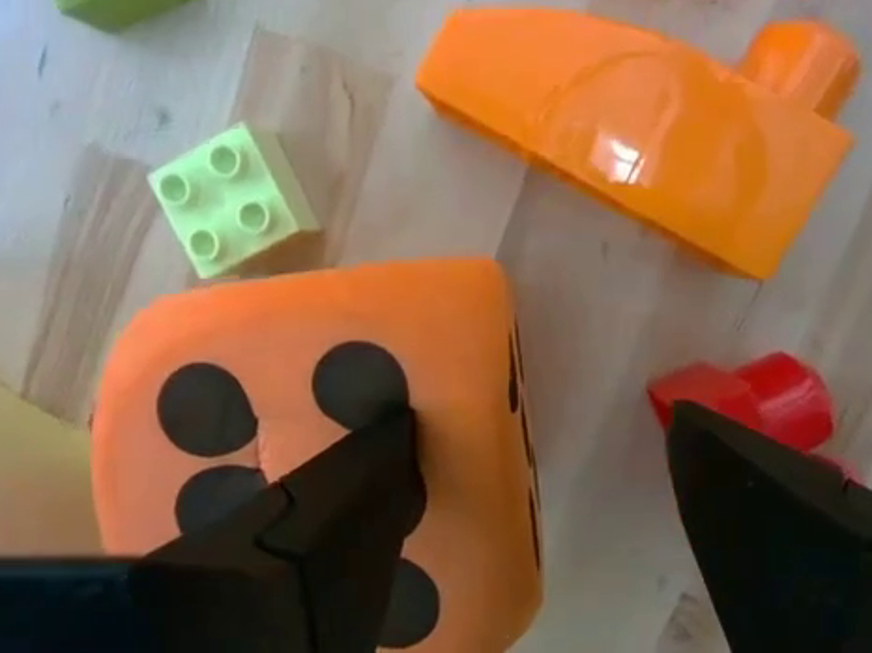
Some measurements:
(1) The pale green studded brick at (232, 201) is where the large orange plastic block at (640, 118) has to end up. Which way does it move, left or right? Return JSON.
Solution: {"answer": "left"}
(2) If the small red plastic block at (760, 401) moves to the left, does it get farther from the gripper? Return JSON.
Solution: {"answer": false}
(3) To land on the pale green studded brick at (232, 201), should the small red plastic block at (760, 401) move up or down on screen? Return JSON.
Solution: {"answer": "up"}
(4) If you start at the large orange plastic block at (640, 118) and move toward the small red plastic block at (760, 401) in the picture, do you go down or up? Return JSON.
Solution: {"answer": "down"}
